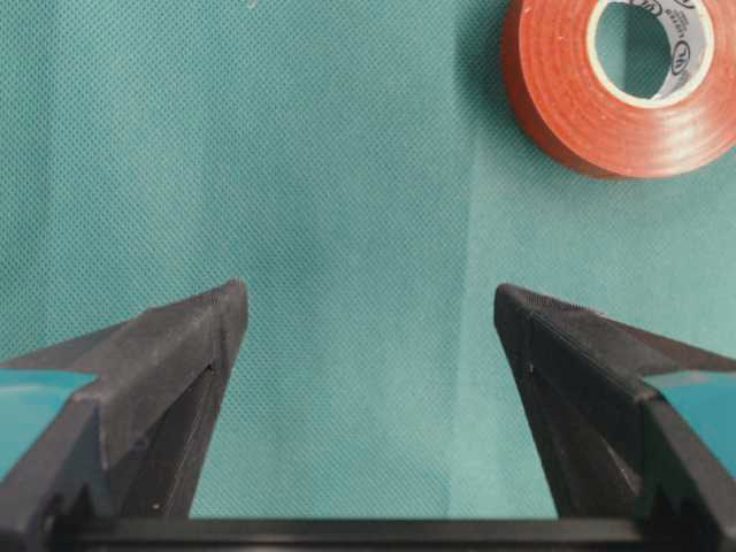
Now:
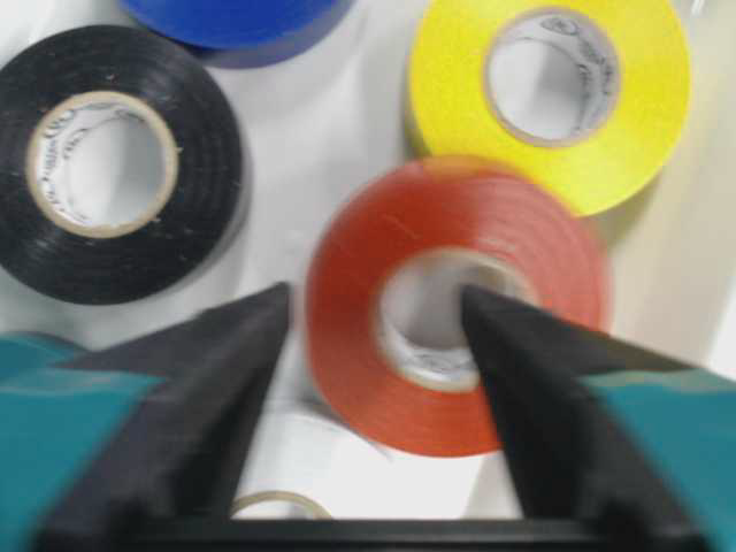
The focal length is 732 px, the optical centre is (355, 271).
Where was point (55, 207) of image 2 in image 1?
out of view
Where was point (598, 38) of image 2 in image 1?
out of view
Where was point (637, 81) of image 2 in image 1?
out of view
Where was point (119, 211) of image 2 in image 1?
out of view
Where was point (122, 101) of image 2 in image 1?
out of view
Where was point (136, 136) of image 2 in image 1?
out of view
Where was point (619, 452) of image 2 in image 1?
on the gripper
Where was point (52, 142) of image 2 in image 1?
out of view
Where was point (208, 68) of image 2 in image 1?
out of view
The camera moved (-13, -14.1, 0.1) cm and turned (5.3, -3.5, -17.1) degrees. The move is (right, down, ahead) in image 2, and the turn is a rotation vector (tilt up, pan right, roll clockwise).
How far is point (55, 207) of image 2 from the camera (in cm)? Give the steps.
Same point in image 1: out of view, so can't triangulate
Depth by eye: about 18.1 cm
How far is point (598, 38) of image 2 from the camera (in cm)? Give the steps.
Same point in image 1: out of view, so can't triangulate
Depth by eye: about 19.0 cm
